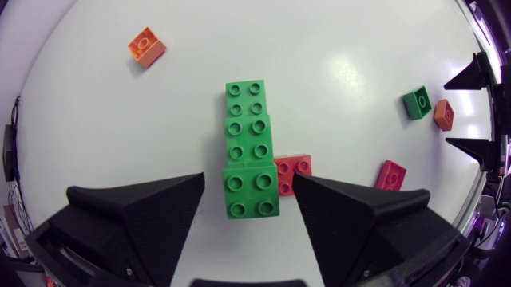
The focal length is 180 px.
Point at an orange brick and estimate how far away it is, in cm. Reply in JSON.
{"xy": [146, 47], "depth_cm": 15.1}
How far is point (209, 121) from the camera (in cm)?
16.1
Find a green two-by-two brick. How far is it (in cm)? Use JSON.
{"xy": [249, 174], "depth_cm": 10.5}
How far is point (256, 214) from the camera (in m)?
0.103
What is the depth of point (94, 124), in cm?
17.0
